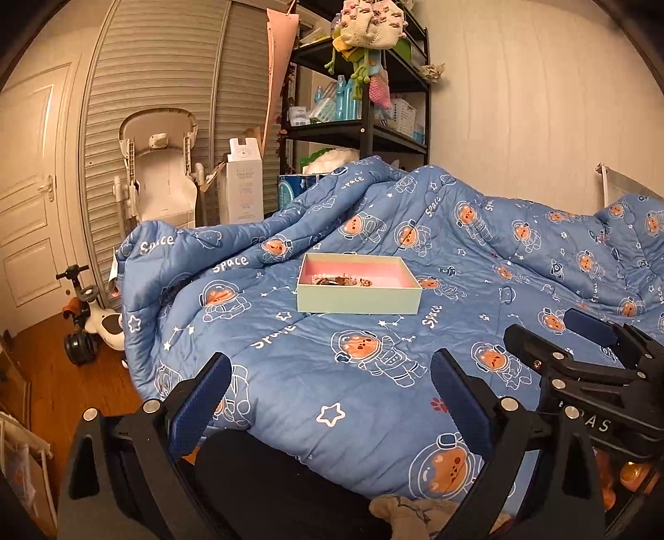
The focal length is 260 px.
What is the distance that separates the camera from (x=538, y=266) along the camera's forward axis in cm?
54.1

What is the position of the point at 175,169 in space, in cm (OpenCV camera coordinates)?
(-90.3, -64.0, 117.3)

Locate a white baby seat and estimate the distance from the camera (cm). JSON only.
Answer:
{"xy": [159, 175], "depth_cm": 111.3}

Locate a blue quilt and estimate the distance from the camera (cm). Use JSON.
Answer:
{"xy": [374, 373], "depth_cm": 27.4}

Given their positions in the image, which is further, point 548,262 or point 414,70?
point 414,70

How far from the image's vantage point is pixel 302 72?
1.690 meters

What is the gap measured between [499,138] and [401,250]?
120.0cm

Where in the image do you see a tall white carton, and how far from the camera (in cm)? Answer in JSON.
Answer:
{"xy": [244, 186], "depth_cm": 72.4}

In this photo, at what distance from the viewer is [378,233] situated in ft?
2.017

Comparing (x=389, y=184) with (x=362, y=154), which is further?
(x=362, y=154)

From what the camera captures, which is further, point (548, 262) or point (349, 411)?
point (548, 262)

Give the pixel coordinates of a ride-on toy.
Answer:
[89, 324]

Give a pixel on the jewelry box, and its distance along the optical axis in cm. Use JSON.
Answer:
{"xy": [359, 288], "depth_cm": 38.4}

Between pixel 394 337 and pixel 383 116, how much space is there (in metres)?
1.132

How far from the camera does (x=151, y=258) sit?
362mm

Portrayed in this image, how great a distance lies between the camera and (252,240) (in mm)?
531

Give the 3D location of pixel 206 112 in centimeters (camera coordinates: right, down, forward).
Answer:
(-80.5, -107.3, 122.6)

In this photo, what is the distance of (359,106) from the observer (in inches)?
33.48

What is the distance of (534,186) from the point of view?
104.8cm

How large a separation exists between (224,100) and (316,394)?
72.55 inches

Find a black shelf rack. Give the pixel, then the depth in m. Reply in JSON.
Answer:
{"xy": [365, 125], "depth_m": 0.831}

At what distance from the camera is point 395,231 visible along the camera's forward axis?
0.619 metres

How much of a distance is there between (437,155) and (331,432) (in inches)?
65.02
